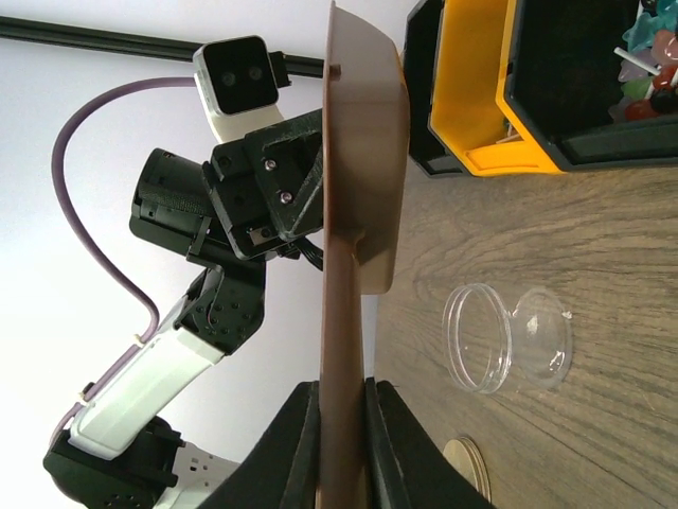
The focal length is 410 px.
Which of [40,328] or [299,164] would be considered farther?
[40,328]

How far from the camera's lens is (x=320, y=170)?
8.43 inches

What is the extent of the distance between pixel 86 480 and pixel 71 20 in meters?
0.786

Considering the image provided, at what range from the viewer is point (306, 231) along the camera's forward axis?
245 mm

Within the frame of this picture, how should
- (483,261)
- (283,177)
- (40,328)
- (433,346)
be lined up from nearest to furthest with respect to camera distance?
(283,177)
(483,261)
(433,346)
(40,328)

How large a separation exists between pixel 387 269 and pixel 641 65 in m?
0.196

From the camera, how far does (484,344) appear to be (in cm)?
41.1

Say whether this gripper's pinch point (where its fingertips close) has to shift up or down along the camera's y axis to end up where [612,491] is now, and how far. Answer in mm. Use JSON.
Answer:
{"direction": "down", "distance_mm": 111}

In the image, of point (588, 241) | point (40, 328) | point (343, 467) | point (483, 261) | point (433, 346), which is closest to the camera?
point (343, 467)

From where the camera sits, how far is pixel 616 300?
0.842ft

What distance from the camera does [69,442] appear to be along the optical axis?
398mm

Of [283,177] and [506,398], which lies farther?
[506,398]

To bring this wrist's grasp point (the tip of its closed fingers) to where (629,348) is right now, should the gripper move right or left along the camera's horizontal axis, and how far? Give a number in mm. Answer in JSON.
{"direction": "right", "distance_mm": 174}

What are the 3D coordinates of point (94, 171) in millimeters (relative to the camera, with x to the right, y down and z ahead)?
(-471, -162, 797)

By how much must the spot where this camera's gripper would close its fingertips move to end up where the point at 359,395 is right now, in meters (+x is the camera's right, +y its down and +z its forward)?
(0.003, -0.007, -0.013)

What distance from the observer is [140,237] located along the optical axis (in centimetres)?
33.0

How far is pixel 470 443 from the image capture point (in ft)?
1.381

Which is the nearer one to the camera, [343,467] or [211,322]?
[343,467]

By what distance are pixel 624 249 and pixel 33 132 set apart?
940mm

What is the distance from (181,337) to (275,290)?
1.601 feet

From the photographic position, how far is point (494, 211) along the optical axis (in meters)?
0.408

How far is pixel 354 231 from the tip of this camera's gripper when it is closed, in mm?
52

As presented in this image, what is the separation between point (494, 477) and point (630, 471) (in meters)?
0.162

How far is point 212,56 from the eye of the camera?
0.809ft

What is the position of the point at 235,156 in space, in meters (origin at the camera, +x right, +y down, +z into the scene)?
(-0.061, -0.059, 0.247)

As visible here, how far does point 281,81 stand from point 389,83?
17.6 cm

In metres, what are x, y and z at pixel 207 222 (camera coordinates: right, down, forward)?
(-0.099, -0.025, 0.315)
